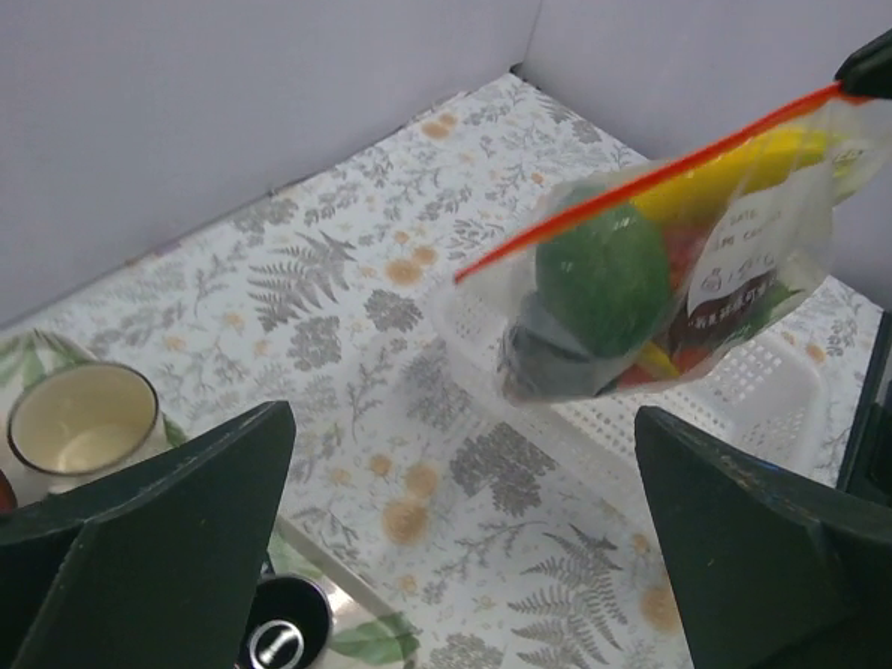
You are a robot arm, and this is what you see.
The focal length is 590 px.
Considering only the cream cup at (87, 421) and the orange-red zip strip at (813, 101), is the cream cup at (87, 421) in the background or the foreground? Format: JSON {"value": "the background"}
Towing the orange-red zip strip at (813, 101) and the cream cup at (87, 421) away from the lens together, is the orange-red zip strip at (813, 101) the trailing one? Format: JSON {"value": "yes"}
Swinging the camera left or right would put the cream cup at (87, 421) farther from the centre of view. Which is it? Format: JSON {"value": "right"}
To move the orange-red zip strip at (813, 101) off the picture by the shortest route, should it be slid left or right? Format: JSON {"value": "right"}
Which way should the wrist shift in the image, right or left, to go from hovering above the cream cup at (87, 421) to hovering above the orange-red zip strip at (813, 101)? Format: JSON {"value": "right"}
